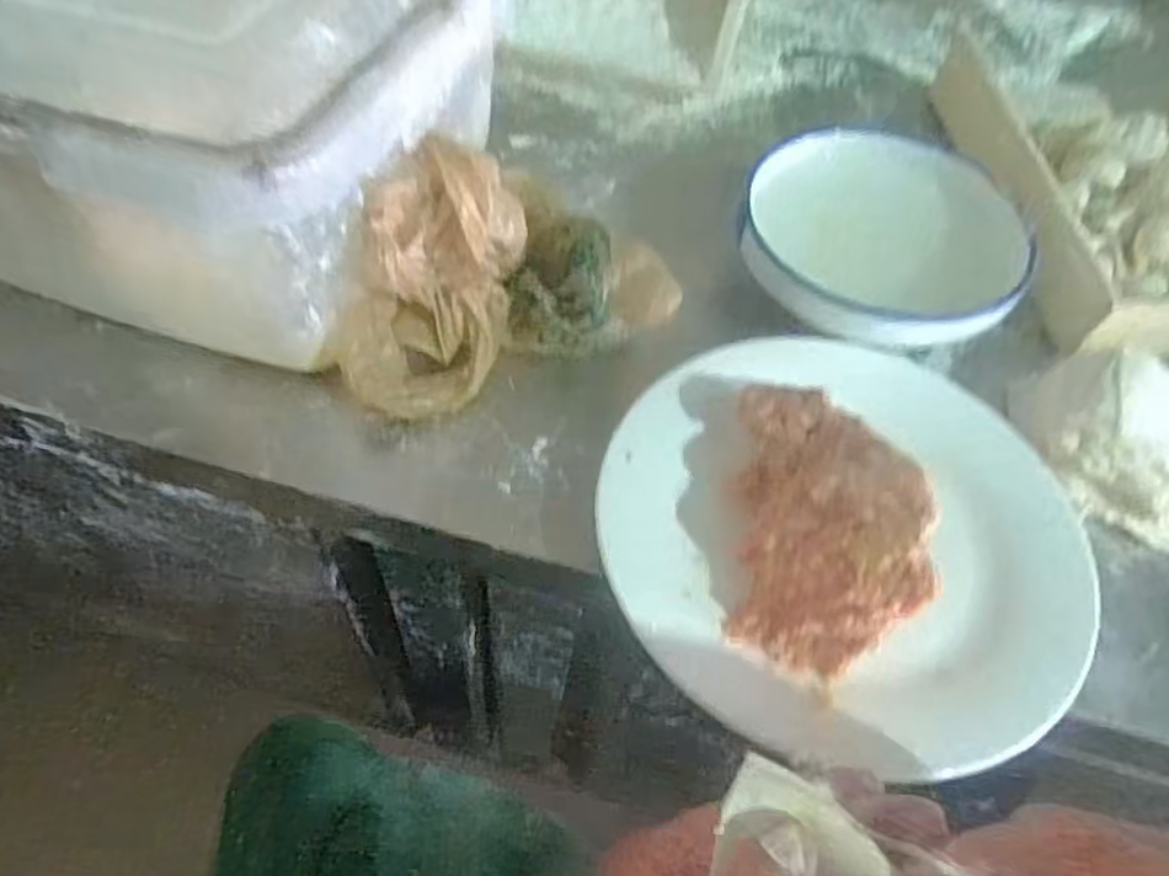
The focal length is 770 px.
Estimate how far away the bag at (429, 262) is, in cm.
38.4
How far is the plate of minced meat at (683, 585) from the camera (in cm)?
34.8
